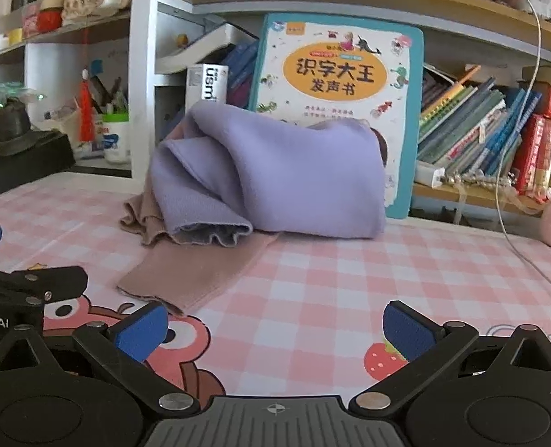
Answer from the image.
Measured from the camera, the closer of the surface at (479, 176) and the surface at (515, 269) is the surface at (515, 269).
Seen from the camera, the surface at (0, 206) lies at a depth of 38 cm.
The surface at (304, 380) has a depth from the camera of 18 cm.
Along the camera's viewing axis, the surface at (384, 70) is 42 cm out.
The distance between the camera and the surface at (545, 121) comes out to 42 cm.
The straight-line distance between the surface at (545, 121) and the surface at (384, 70) is 32 cm.
The surface at (230, 330) lies at roughly 21 cm from the camera.
